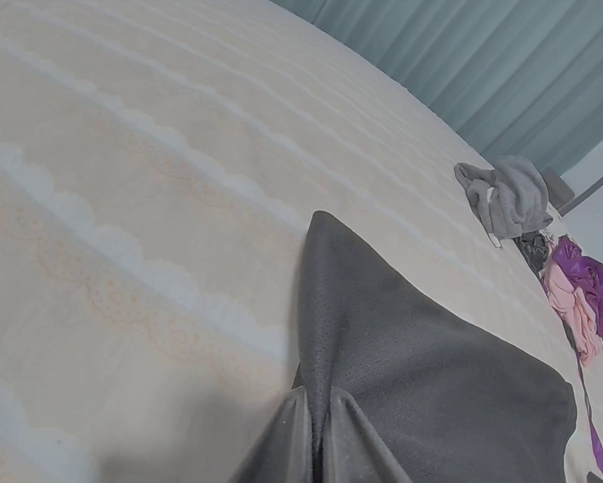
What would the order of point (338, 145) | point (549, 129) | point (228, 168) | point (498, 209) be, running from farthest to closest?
1. point (549, 129)
2. point (498, 209)
3. point (338, 145)
4. point (228, 168)

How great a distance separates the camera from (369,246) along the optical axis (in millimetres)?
173

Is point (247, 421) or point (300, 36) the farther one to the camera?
point (300, 36)

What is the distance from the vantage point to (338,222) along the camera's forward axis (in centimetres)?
17.1

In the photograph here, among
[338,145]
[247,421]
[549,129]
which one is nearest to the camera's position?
[247,421]

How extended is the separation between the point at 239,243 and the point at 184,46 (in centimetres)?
26.4

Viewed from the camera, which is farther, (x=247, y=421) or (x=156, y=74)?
(x=156, y=74)

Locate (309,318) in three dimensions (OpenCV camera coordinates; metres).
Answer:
(0.004, 0.035, 0.119)

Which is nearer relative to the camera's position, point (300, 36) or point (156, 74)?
point (156, 74)

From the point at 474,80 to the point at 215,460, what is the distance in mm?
1690

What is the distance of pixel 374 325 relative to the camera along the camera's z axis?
0.136 m

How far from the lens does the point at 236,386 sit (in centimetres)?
9.4

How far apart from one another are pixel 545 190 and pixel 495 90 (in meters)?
1.151

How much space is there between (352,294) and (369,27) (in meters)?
1.552

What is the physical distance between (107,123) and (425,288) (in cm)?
24.6

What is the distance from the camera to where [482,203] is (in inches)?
14.71

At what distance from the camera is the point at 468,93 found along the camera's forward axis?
1176 millimetres

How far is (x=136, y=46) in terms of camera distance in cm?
20.4

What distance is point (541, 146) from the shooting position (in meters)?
1.186

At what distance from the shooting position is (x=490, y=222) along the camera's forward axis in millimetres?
356

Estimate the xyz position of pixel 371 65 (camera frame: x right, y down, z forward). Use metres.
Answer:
(0.260, -0.684, 0.906)

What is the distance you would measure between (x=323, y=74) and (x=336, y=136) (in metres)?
0.232

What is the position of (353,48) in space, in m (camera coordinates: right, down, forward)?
(0.263, -1.041, 1.237)
